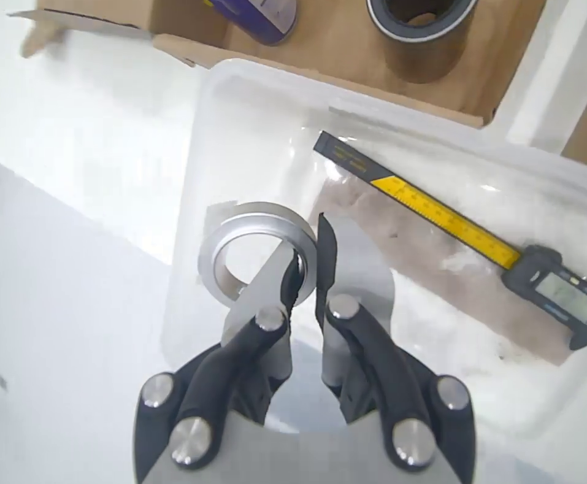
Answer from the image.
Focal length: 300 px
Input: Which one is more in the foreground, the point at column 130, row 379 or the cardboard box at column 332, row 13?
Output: Should be the cardboard box at column 332, row 13.
